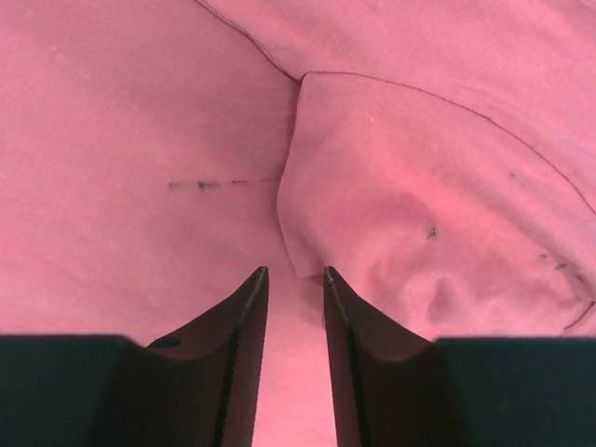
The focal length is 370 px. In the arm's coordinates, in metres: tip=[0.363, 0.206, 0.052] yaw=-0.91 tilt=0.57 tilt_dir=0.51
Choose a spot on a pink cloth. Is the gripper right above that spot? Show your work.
Pink cloth: at (425, 129)
Where the gripper would land: (289, 244)
Offset right in the image: about 0.062 m
Offset up in the image: about 0.056 m
Image right, in the arm's axes = (cos(yaw), sin(yaw)) = (cos(-0.91), sin(-0.91)) = (0.614, -0.790)
Image up, in the arm's axes = (-sin(yaw), cos(yaw)) = (0.790, 0.614)
Move = offset right * image right + offset up * image up = 0.062 * (0.614, -0.790) + 0.056 * (0.790, 0.614) = (0.082, -0.015) m
New position = tip + move = (0.363, 0.206) + (0.082, -0.015) = (0.445, 0.191) m
Length of the move = sqrt(0.082^2 + (-0.015)^2) = 0.083 m
Lined up (within 0.02 m)? 0.083 >= 0.02, so no
